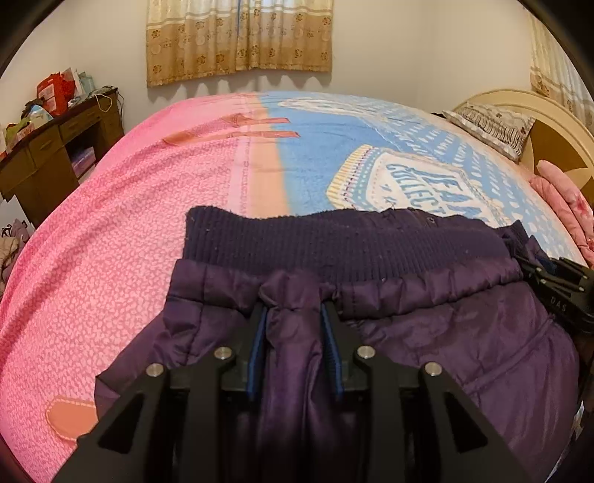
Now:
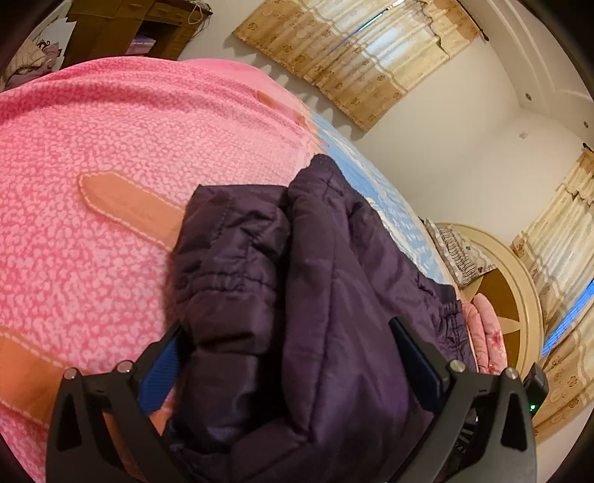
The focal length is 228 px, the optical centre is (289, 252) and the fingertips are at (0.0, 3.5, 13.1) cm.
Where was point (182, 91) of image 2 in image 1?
[63, 251]
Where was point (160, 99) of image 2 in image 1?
[51, 281]
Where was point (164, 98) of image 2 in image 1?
[53, 277]
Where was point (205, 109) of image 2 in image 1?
[94, 241]
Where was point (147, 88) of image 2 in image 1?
[37, 284]
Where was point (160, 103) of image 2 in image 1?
[55, 283]
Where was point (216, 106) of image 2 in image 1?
[101, 226]
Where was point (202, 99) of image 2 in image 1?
[82, 237]
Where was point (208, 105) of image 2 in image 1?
[93, 234]
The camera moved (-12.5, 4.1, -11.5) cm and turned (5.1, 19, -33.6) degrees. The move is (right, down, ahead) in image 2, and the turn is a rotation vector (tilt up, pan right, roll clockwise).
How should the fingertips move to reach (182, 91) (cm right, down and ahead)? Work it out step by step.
Match in image 1: (63, 251)
Lens distortion: too large to triangulate
Estimated depth ~ 19.0 cm
Right of the camera ~ -12.2 cm
Down from the camera ~ -18.2 cm
Offset = (right, down, depth) - fingertips = (-12.2, -18.2, 19.0) - (0.0, 3.5, 13.1) = (-12.2, -21.7, 5.9) cm
Is that point where the fingertips would close? no
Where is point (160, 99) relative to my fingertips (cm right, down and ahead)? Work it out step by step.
Match in image 1: (51, 281)
Lens distortion: too large to triangulate
Estimated depth ~ 16.6 cm
Right of the camera ~ -13.3 cm
Down from the camera ~ -15.7 cm
Offset = (right, down, depth) - fingertips = (-13.3, -15.7, 16.6) - (0.0, 3.5, 13.1) = (-13.3, -19.2, 3.5) cm
Is that point where the fingertips would close? no
